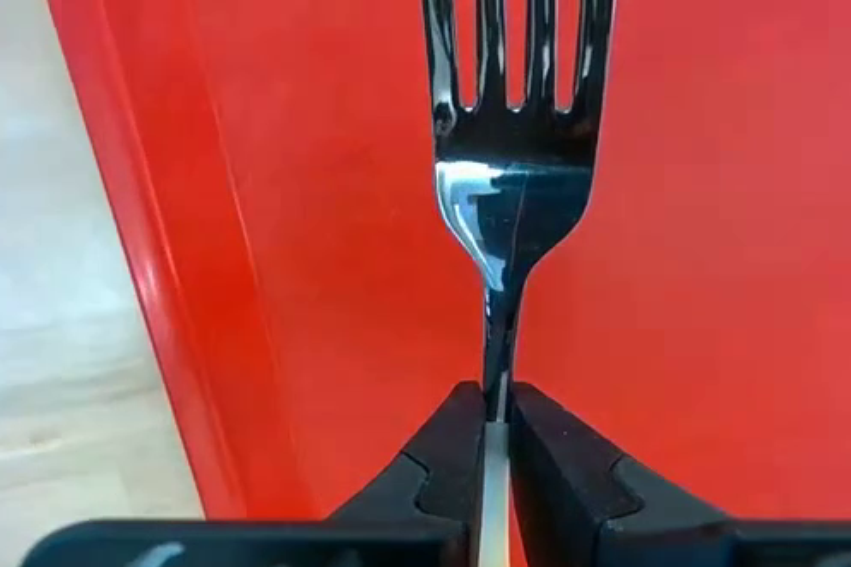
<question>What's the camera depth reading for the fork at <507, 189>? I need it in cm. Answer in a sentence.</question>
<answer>It's roughly 9.3 centimeters from the lens.</answer>
